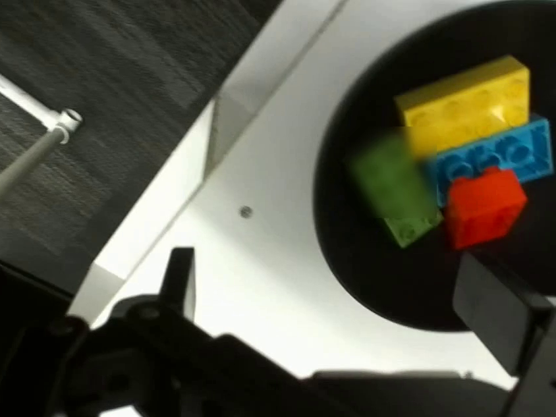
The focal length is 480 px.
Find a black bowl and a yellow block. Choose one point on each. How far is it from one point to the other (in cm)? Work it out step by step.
Black bowl: pixel (358, 276), depth ≈ 27.4 cm
Yellow block: pixel (470, 109), depth ≈ 24.9 cm
Gap across the image ≈ 10.2 cm
Depth gap = 27.4 − 24.9 = 2.5 cm
Distance = √(gap across the image² + depth gap²) = √(10.2² + 2.5²) = 10.5 cm
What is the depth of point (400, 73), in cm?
26.2
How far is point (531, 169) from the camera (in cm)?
27.0
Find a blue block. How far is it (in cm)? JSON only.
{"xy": [498, 154], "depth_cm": 26.2}
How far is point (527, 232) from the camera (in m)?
0.29
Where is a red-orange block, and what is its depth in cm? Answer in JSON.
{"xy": [486, 207], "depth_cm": 25.6}
